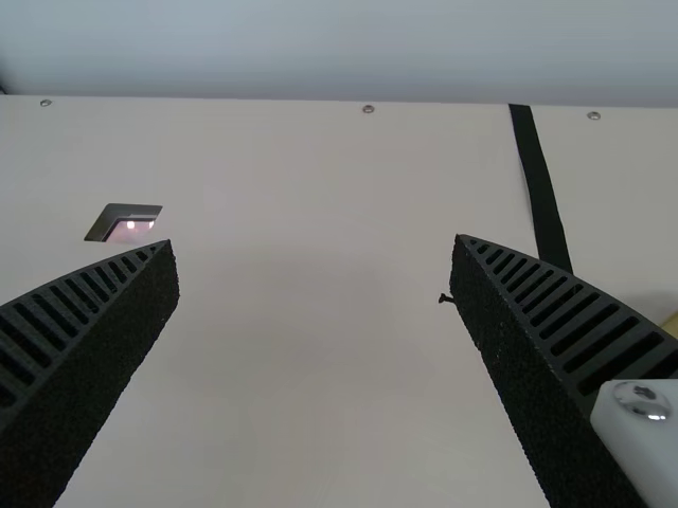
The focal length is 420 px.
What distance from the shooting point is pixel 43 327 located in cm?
8.0

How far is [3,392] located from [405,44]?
539mm

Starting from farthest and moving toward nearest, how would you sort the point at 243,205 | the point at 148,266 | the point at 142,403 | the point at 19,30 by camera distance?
1. the point at 19,30
2. the point at 243,205
3. the point at 142,403
4. the point at 148,266

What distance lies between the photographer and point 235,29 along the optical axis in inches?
20.51

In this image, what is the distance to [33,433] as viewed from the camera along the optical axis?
0.216 ft

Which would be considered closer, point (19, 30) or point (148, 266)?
point (148, 266)

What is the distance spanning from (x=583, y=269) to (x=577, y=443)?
0.32 meters

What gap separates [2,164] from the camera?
1.583 feet

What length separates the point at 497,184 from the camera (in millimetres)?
411

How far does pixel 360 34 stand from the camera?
506mm

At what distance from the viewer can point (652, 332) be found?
0.07 m

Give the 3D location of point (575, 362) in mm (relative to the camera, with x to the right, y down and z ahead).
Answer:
(42, 19, 73)

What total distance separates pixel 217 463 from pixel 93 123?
0.46 metres

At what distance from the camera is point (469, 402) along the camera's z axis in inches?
11.03

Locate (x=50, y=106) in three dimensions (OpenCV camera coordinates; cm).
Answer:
(-39.4, -20.1, 56.0)

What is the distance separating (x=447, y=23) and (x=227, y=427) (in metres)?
0.48

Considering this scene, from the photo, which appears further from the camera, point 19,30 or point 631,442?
point 19,30

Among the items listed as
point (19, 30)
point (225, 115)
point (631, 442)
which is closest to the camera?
point (631, 442)

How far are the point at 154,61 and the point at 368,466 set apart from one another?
1.873 feet

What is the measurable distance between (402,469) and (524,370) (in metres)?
0.21

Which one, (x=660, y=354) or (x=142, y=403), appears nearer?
(x=660, y=354)

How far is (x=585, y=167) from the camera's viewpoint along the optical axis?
1.375 feet

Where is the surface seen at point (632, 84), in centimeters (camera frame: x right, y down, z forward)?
(35.8, -20.7, 50.3)
